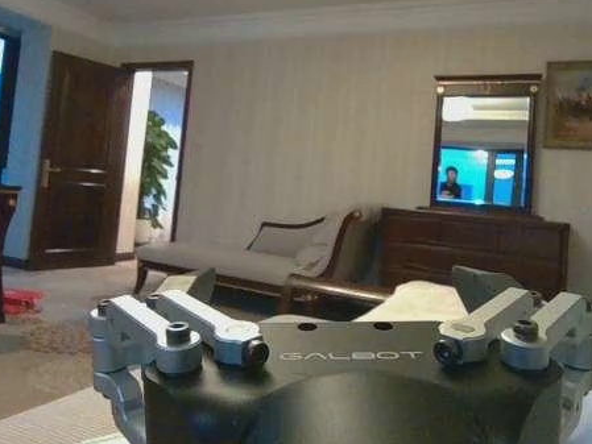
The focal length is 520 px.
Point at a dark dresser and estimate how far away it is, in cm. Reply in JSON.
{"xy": [423, 240], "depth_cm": 335.3}
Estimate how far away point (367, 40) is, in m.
4.15
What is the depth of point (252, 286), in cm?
358.8
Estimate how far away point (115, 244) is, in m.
5.15
